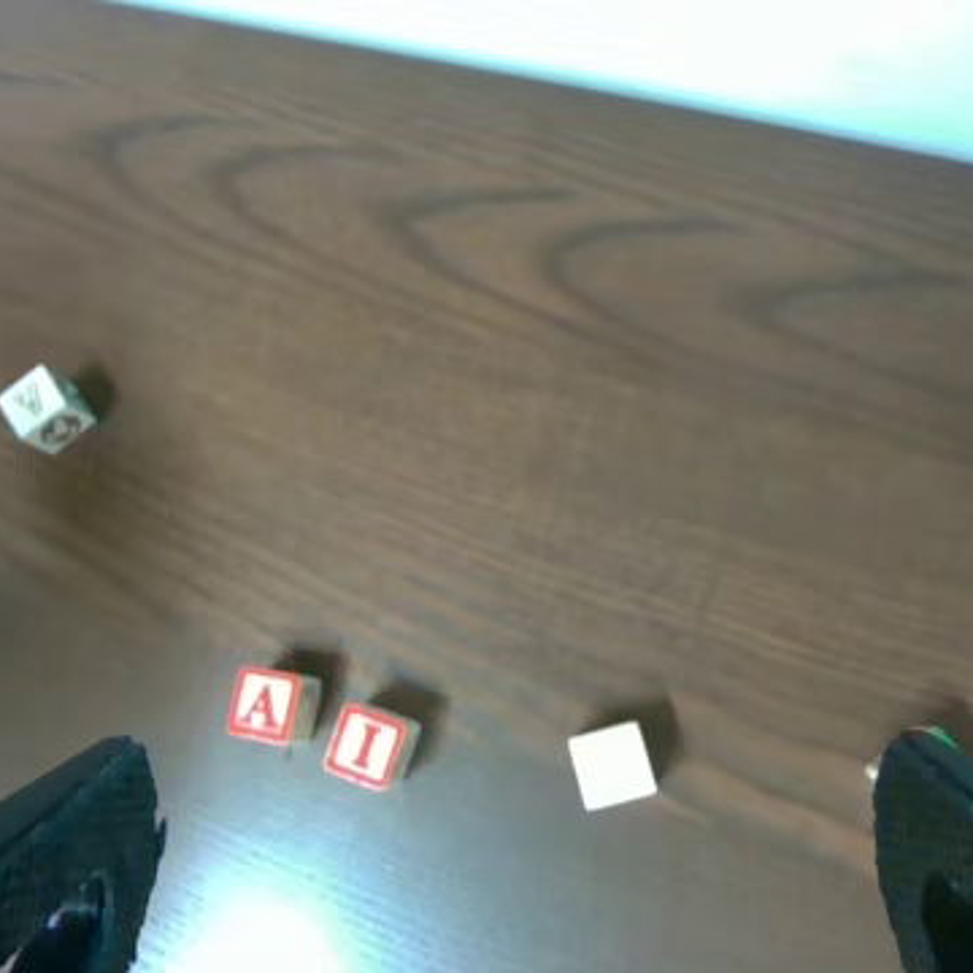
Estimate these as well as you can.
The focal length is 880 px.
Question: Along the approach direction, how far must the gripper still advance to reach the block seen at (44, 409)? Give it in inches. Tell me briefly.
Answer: 13.9 inches in the pointing direction.

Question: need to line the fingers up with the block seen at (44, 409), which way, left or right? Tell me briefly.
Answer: Confirmed: left.

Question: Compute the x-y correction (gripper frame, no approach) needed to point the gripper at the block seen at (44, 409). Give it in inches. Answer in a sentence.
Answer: Move 9.4 inches to the left and 3.2 inches down.

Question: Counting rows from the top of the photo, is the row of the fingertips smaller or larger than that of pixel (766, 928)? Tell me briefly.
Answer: The row number is smaller for the fingertips.

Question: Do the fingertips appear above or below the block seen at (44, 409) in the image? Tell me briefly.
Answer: The fingertips appear below the block seen at (44, 409) in the image.

